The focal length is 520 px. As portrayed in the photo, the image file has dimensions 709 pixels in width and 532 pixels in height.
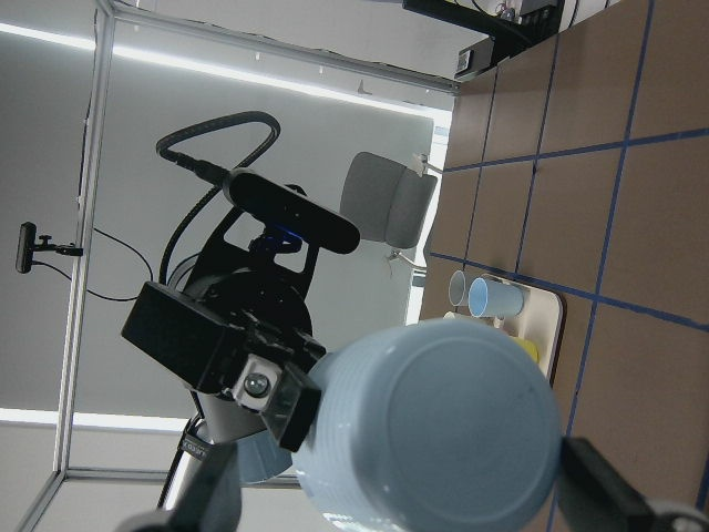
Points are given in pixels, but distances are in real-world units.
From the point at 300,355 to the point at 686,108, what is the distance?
69.0cm

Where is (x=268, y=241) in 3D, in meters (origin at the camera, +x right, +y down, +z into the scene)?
(-0.051, -0.015, 0.299)

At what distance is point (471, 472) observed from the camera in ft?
0.450

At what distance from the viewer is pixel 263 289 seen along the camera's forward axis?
0.923ft

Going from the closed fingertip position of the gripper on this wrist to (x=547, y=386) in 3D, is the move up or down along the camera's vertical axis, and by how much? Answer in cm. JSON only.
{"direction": "up", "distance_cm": 2.2}

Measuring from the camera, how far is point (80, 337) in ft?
4.226

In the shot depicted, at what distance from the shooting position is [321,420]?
0.161m

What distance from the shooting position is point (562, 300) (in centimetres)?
88.0

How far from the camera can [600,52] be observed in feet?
2.830

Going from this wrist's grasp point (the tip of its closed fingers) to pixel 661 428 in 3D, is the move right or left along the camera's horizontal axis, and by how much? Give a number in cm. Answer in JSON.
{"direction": "right", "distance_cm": 37.6}

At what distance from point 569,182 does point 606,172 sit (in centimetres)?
9.1

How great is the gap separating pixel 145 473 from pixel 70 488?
0.178m

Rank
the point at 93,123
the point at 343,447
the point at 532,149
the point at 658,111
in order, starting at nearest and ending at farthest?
the point at 343,447 → the point at 658,111 → the point at 532,149 → the point at 93,123

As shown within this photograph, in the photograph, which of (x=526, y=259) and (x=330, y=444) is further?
(x=526, y=259)

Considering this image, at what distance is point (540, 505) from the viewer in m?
0.140

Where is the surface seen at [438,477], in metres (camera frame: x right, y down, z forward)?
(0.021, 0.056, 0.136)

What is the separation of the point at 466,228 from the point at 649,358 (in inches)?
24.96

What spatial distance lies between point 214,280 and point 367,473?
17.0 centimetres

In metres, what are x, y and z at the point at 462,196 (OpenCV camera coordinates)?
(0.271, -0.178, 1.322)

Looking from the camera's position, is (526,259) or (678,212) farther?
(526,259)

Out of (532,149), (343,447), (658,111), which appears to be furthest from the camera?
(532,149)

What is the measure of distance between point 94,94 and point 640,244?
1.191 m

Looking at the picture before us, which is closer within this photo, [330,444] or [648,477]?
[330,444]

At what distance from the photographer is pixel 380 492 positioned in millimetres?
135

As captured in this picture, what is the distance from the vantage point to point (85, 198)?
122.7cm

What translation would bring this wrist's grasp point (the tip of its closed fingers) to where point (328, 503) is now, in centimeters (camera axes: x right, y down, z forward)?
(-2.1, 1.8, 0.4)

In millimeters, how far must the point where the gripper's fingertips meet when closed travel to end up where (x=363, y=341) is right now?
36
